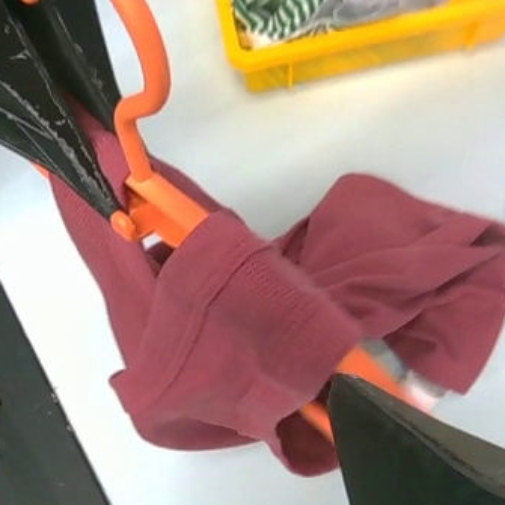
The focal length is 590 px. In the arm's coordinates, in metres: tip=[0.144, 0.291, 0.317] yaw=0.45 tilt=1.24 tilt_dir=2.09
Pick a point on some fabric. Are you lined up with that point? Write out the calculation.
Fabric: pixel (237, 324)
Spot straight below the gripper: (245, 472)
Offset right in the picture ≈ 0.017 m
Offset up in the picture ≈ 0.028 m
Picture right, in the arm's axes = (cos(yaw), sin(yaw)) = (cos(0.45), sin(0.45)) = (0.900, 0.435)
Picture up, in the arm's axes = (-sin(yaw), cos(yaw)) = (-0.435, 0.900)
Move = offset right × picture right + offset up × picture up = 0.017 × (0.900, 0.435) + 0.028 × (-0.435, 0.900) = (0.003, 0.033) m
Goal = tip + move = (0.144, 0.291) + (0.003, 0.033) = (0.147, 0.324) m
Length of the move = √(0.003² + 0.033²) = 0.033 m
Lined up (within 0.02 m)? 0.033 ≥ 0.02, so no
